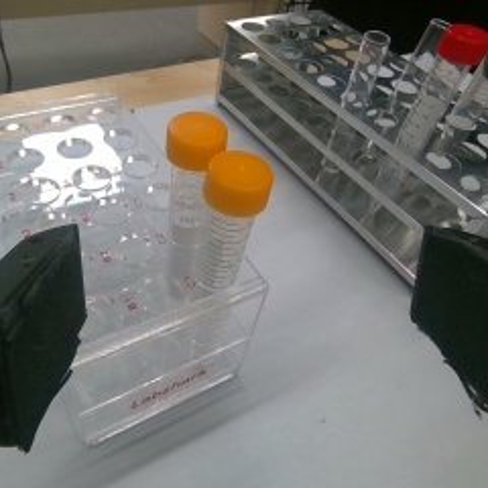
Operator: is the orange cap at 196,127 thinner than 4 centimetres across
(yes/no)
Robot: yes
